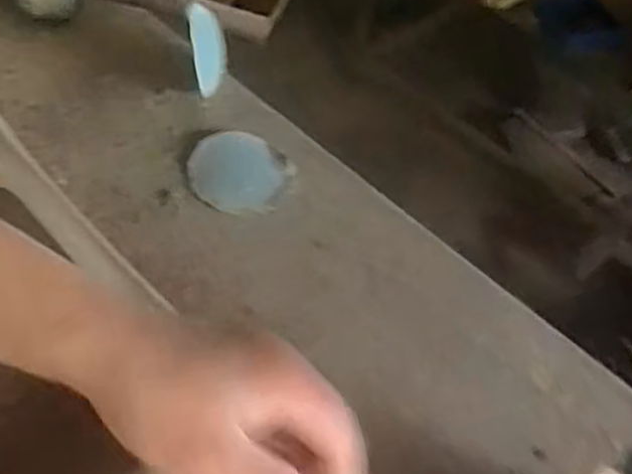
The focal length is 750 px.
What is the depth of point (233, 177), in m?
0.822
